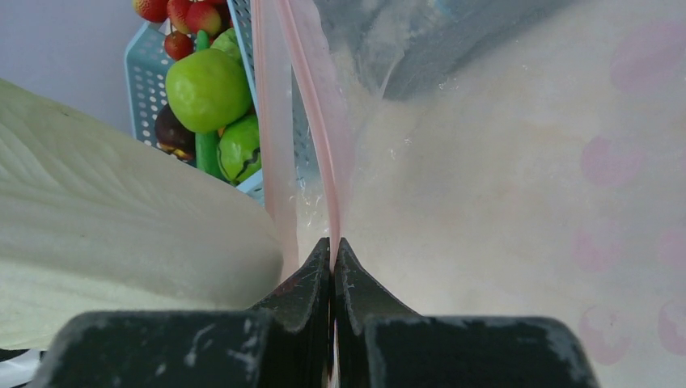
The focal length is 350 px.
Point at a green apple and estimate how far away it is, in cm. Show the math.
Position in the image: (208, 89)
Edge pixels: (171, 108), (244, 72)
Size in pixels = √((244 - 171)² + (108 - 72)²) = 81 px
True size ≈ 7.6 cm
Depth = focal length × true size / size in pixels = 350 × 7.6 / 81 = 32.8 cm
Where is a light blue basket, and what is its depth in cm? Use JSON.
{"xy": [149, 62], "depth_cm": 48.6}
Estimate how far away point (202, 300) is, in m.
0.11
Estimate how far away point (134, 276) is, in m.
0.10
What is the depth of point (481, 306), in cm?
26.9
